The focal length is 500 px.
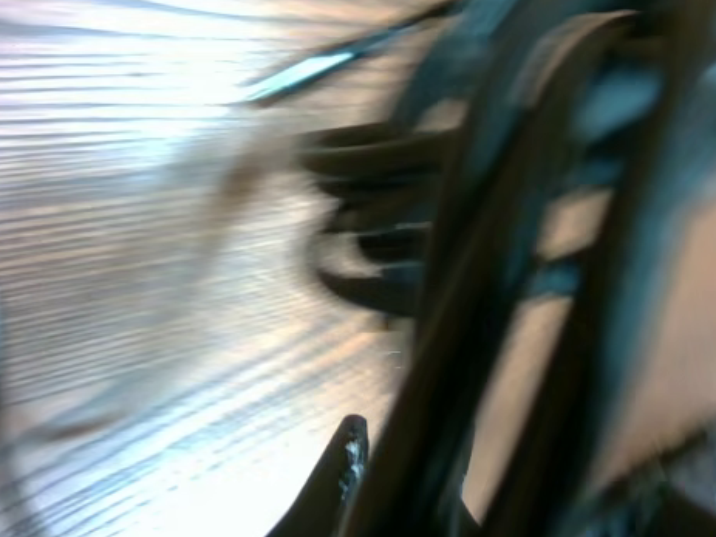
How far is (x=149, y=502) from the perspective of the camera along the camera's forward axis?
0.821 feet

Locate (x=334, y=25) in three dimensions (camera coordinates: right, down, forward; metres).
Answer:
(-0.012, -0.125, 0.259)

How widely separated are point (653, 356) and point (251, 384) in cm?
34.0

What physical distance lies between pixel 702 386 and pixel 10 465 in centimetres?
52.4

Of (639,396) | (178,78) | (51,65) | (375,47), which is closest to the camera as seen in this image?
(51,65)

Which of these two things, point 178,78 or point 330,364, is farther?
point 330,364

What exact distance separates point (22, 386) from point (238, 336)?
92mm

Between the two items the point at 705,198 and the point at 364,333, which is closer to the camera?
the point at 364,333

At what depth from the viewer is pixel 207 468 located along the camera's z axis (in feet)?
0.855

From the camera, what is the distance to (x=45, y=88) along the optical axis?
21.2 centimetres

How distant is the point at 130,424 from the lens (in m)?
0.242

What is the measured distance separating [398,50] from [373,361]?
17.6 centimetres

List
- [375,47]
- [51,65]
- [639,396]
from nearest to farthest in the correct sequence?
[51,65] → [375,47] → [639,396]

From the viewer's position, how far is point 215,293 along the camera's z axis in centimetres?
25.1

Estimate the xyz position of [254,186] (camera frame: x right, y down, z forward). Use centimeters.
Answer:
(-5.1, -4.1, 25.3)

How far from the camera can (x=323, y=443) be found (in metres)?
0.287

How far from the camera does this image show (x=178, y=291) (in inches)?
9.60

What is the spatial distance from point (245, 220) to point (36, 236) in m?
0.087

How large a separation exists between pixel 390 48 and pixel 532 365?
224mm

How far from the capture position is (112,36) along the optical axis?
21.9 cm

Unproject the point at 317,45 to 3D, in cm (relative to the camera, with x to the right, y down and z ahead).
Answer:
(-2.0, -11.4, 25.7)

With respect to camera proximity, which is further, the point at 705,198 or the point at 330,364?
the point at 705,198

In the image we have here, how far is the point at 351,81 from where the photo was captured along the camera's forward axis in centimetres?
26.7
